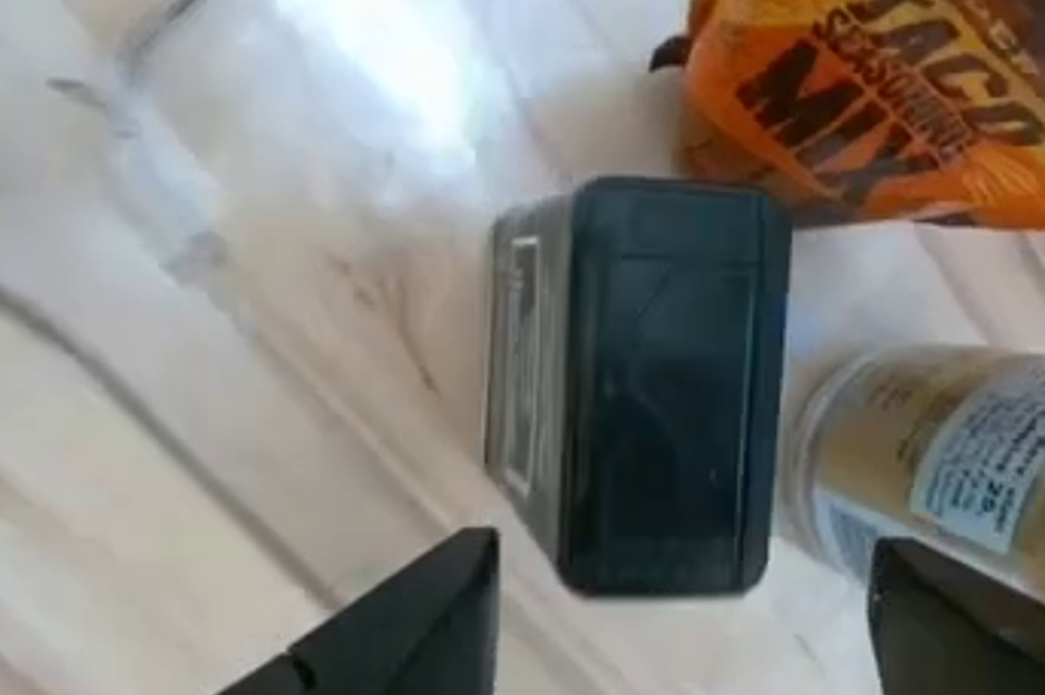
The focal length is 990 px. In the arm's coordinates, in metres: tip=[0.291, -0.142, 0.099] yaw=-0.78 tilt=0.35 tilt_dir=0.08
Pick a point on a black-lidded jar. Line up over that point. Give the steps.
Black-lidded jar: pixel (644, 388)
Spot straight below the gripper: (630, 523)
Error right in the picture ≈ 0.002 m
Error up in the picture ≈ 0.018 m
Picture right, in the arm's axes = (cos(yaw), sin(yaw)) = (cos(-0.78), sin(-0.78)) = (0.711, -0.703)
Picture up, in the arm's axes = (-sin(yaw), cos(yaw)) = (0.703, 0.711)
Move = error right × picture right + error up × picture up = 0.002 × (0.711, -0.703) + 0.018 × (0.703, 0.711) = (0.014, 0.011) m
Target = tip + move = (0.291, -0.142) + (0.014, 0.011) = (0.305, -0.131) m
Length of the move = √(0.014² + 0.011²) = 0.018 m
Lined up to begin with (within 0.02 m)? 0.018 < 0.02, so yes
